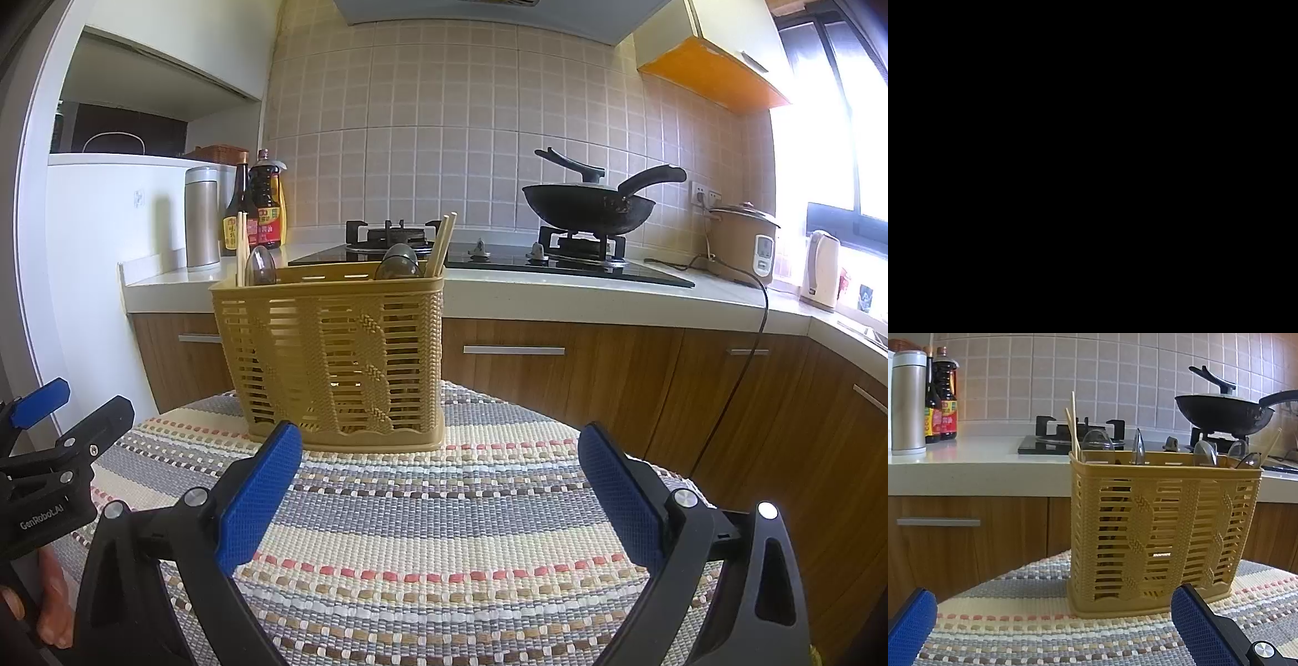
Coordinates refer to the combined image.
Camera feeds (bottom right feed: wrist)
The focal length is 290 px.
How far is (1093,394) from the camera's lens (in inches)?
37.95

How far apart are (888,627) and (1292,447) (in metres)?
1.388

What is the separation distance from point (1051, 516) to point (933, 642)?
0.263m

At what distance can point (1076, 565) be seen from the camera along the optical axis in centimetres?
25.8

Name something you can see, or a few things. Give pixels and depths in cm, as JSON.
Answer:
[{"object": "utensil basket", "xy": [1165, 536], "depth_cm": 24.6}]

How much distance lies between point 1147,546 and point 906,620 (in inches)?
7.92

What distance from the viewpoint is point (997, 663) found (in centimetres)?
19.6

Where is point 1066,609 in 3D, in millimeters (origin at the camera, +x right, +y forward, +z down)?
(-24, 271, 107)

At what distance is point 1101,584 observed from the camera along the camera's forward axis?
0.254 m

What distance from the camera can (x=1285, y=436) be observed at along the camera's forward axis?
1.138 meters

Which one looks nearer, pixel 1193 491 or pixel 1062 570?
pixel 1193 491

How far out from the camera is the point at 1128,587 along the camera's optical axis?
0.846 feet

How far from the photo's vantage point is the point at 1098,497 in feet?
0.740

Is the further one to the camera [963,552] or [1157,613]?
[963,552]

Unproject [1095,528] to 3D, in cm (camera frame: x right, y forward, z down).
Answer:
(0.2, 23.6, 2.3)

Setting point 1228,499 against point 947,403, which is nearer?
point 1228,499

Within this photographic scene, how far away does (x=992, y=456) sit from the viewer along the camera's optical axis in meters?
0.457

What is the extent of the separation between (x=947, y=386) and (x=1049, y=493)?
0.578 m
